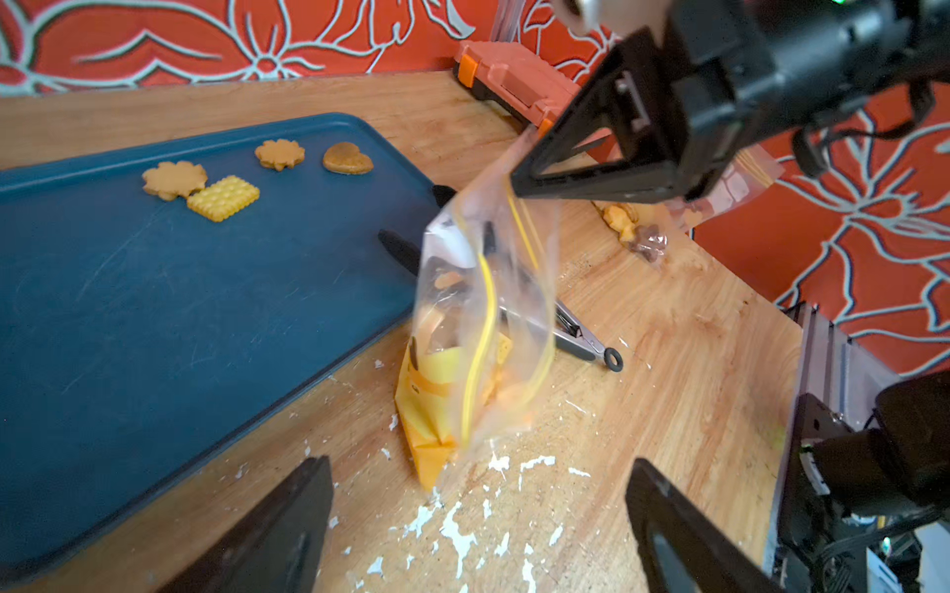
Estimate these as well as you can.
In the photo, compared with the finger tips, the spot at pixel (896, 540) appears lower.
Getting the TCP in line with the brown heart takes 15.1 cm left and 3.9 cm up.
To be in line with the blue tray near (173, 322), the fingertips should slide 21.5 cm left.
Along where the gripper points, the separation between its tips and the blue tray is 13.4 cm.
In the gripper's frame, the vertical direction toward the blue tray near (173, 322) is down.
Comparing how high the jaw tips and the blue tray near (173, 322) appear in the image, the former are lower.
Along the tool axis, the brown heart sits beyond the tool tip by 32.6 cm.
